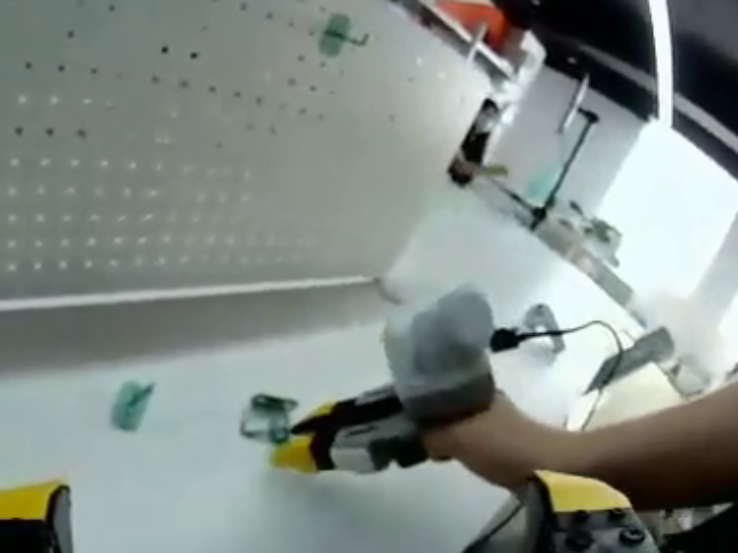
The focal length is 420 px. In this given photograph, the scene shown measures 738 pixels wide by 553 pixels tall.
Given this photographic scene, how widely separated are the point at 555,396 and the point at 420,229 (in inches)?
21.71

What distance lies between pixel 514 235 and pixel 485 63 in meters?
3.153

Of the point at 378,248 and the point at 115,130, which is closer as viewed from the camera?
the point at 115,130

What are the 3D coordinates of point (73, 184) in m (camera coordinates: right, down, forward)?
(-0.236, -0.079, 0.273)

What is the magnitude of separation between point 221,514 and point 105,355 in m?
0.178

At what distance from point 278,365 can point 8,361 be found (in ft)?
0.881

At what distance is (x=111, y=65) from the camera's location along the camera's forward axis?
0.238 metres

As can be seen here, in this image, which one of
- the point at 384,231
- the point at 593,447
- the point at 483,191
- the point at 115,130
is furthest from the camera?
the point at 483,191

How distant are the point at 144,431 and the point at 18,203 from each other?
21.6 centimetres

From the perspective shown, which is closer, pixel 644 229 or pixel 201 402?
pixel 201 402

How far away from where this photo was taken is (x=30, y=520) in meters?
0.058

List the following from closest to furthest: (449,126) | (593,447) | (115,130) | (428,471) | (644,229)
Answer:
(593,447), (115,130), (428,471), (449,126), (644,229)

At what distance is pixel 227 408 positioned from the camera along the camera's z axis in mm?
343

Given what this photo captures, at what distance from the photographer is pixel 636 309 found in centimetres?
432.4

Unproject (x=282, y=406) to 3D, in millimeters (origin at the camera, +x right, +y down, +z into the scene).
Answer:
(-78, 120, 368)

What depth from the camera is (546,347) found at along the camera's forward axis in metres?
0.827

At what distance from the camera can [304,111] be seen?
390mm

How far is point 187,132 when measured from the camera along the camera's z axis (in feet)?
1.054

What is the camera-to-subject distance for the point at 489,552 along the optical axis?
0.333 meters

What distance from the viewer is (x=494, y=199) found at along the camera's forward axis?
219.3cm

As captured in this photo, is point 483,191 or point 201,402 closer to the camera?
point 201,402

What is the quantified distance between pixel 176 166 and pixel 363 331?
0.321 m

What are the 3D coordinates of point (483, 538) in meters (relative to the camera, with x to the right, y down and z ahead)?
(0.125, 0.254, 0.347)
